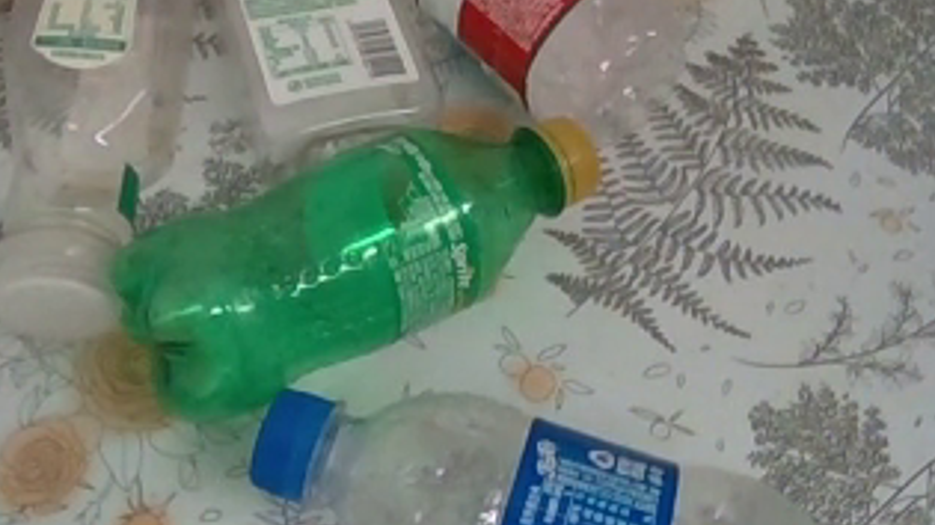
what is distance of the glossy green bottle at (286,286) to the camera
Tell me briefly.

It's roughly 337 mm from the lens.

Is the width of the glossy green bottle at (286,286) above 30 mm?

yes

Please report the distance between the lens and the yellow cap at (568,140). Tell me briefly.

Maybe 390 mm.

